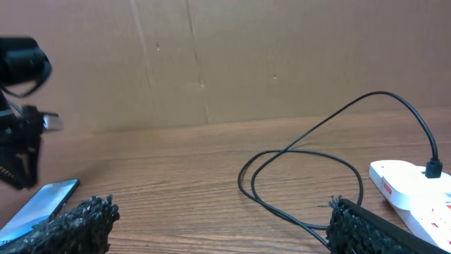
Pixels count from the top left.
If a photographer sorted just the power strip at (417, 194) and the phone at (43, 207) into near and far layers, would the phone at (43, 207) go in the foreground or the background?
The background
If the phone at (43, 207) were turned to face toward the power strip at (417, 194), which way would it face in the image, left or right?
Right
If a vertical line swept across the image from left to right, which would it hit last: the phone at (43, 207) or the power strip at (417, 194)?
The power strip
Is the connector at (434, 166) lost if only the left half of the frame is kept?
Yes
